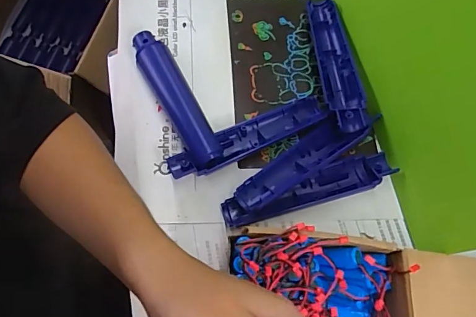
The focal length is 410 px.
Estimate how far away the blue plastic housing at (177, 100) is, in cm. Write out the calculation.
Endpoints: (138, 32), (213, 164)
Real size ≈ 15.9 cm
Size in pixels = sqrt((213 - 138)^2 + (164 - 32)^2) = 152 px
Depth = focal length * real size / size in pixels = 410 * 15.9 / 152 = 42.9 cm
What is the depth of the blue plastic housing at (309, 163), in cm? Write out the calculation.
Endpoints: (243, 211), (376, 117)
Real size ≈ 15.9 cm
Size in pixels = sqrt((376 - 243)^2 + (211 - 117)^2) = 163 px
Depth = focal length * real size / size in pixels = 410 * 15.9 / 163 = 40.0 cm
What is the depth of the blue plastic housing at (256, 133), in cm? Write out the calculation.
Endpoints: (168, 172), (324, 107)
Real size ≈ 17.2 cm
Size in pixels = sqrt((324 - 168)^2 + (172 - 107)^2) = 169 px
Depth = focal length * real size / size in pixels = 410 * 17.2 / 169 = 41.7 cm
